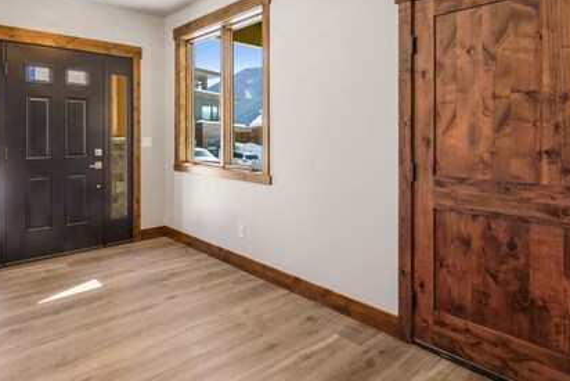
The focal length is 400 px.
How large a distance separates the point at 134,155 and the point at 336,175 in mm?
2726

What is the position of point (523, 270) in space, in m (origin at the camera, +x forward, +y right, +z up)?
(2.15, 1.19, -0.40)

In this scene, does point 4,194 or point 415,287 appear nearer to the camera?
point 415,287

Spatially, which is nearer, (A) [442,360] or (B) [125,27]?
(A) [442,360]

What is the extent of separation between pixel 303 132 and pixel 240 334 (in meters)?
1.54

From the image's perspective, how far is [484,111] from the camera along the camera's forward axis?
2188 mm

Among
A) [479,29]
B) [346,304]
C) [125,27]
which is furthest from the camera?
[125,27]

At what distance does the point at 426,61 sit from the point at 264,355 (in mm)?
1949

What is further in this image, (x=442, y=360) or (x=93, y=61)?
(x=93, y=61)

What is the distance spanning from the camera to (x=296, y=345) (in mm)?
2492

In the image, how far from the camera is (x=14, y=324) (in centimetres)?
259

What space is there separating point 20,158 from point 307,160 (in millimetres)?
2852

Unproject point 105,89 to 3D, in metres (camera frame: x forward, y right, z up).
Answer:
(4.24, -2.01, 1.13)

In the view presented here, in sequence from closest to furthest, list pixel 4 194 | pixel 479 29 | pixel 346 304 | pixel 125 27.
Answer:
pixel 479 29, pixel 346 304, pixel 4 194, pixel 125 27

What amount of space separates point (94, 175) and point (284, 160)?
2307 millimetres

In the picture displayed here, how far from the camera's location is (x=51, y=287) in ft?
10.7

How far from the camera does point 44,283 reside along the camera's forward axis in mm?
3335

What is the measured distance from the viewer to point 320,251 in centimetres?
307

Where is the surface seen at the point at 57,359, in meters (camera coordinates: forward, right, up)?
(2.22, -1.30, -0.96)

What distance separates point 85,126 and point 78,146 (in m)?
0.22

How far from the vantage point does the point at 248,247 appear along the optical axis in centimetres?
374

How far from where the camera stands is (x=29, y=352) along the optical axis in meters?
2.28

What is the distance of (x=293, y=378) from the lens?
216 cm
